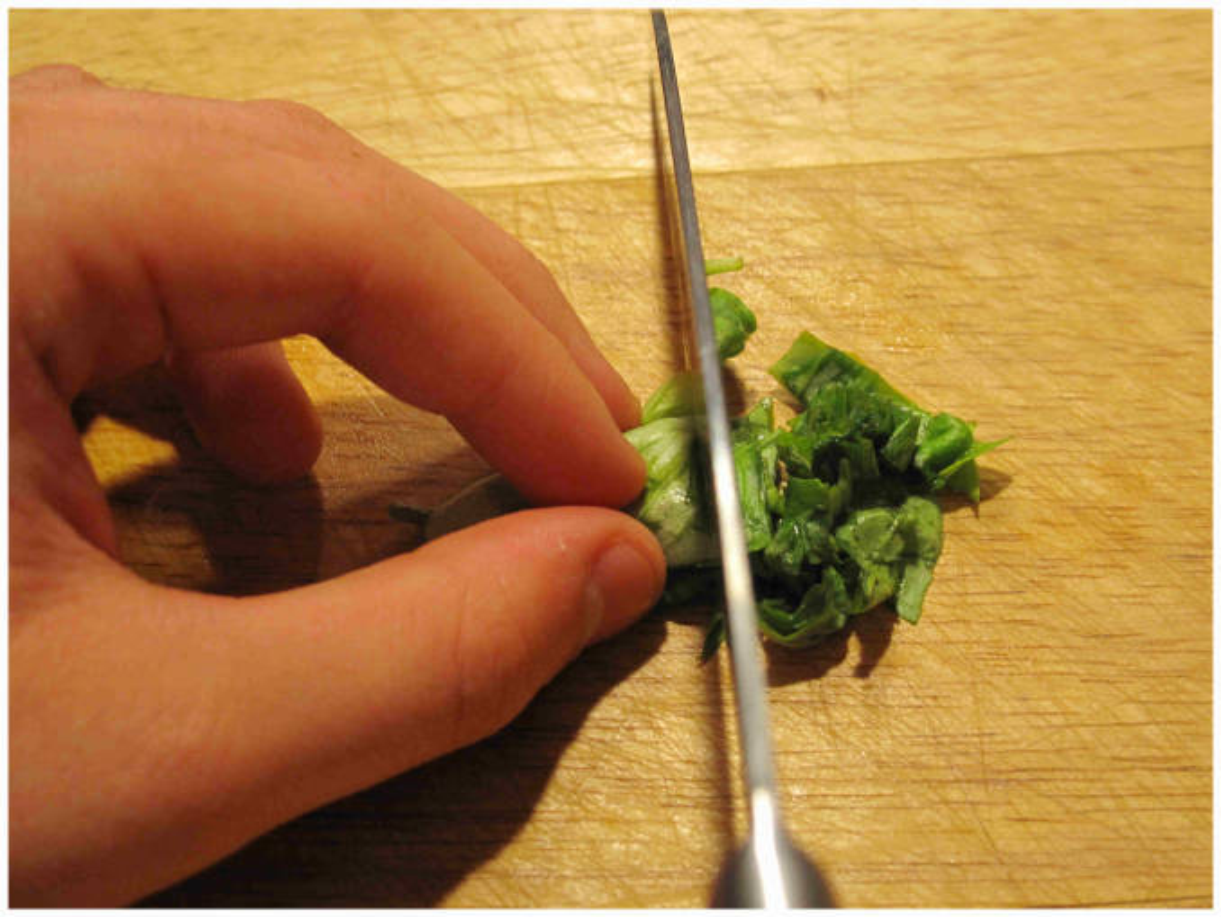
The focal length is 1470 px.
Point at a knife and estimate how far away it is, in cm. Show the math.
Position in the image: (768, 833)
Edge pixels: (660, 11), (775, 905)
Apparent size = sqrt((775 - 660)^2 + (905 - 11)^2) = 901 px
True size ≈ 15.1 cm
Depth = focal length * true size / apparent size = 1470 * 15.1 / 901 = 24.6 cm
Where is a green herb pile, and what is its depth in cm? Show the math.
Position in the image: (807, 487)
Edge pixels: (627, 436), (976, 501)
Apparent size = sqrt((976 - 627)^2 + (501 - 436)^2) = 355 px
True size ≈ 7.3 cm
Depth = focal length * true size / apparent size = 1470 * 7.3 / 355 = 30.2 cm
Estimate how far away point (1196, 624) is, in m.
0.306
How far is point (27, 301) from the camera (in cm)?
24.1
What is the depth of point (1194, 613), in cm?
30.7
